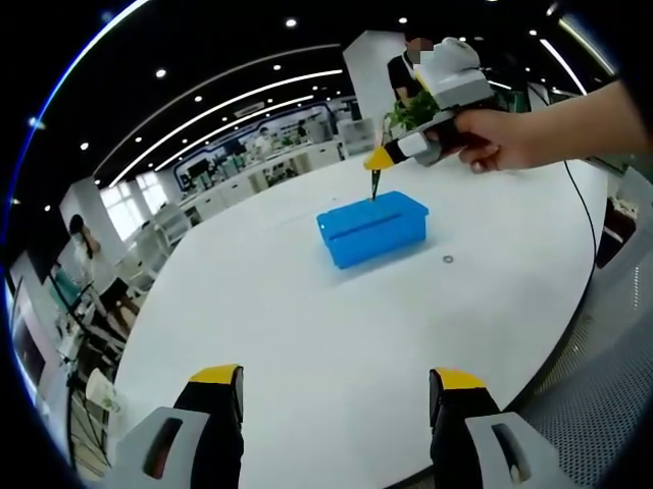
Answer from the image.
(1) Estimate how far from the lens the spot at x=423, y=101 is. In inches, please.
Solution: Looks like 20.0 in.
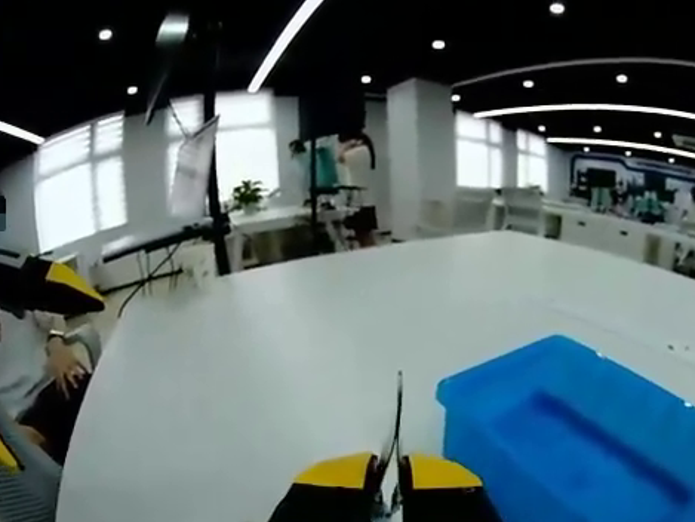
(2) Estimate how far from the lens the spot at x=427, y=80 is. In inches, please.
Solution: Looks like 145.5 in.
